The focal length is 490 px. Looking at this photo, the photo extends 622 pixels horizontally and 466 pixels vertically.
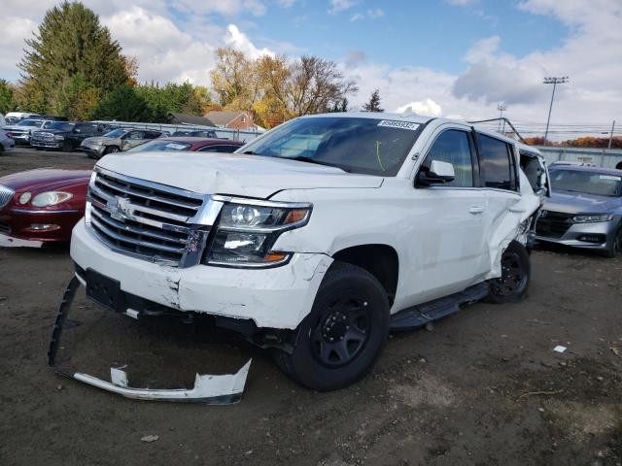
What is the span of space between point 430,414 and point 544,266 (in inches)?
221

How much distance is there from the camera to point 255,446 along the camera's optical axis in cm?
258

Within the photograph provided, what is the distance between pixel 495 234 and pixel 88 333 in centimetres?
359

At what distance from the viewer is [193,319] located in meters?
2.71

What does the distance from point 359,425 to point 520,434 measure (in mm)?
964

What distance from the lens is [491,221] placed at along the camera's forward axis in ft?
14.6

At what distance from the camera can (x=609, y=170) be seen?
1003 cm

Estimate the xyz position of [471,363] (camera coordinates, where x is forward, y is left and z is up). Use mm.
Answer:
(3873, -1266, -1029)

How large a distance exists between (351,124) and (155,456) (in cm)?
276

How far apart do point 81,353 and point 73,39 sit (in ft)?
210

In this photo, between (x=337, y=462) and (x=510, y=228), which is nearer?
(x=337, y=462)

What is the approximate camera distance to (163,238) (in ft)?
8.83

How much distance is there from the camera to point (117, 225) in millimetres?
2959

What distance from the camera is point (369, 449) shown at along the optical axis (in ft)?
8.64

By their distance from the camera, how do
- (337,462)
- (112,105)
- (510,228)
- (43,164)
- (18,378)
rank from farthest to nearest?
(112,105) > (43,164) > (510,228) > (18,378) > (337,462)

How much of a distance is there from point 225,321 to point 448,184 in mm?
2195

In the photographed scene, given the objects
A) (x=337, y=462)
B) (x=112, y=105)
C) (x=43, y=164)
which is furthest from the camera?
(x=112, y=105)

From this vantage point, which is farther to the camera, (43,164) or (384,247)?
(43,164)

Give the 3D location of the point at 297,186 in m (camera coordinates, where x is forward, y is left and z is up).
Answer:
(2.71, 0.07, 0.25)

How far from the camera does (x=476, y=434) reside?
2.86m

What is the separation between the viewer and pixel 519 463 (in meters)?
2.62

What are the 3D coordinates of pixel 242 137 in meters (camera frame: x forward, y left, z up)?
(41.62, 5.80, 8.10)

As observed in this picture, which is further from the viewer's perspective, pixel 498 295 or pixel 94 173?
pixel 498 295
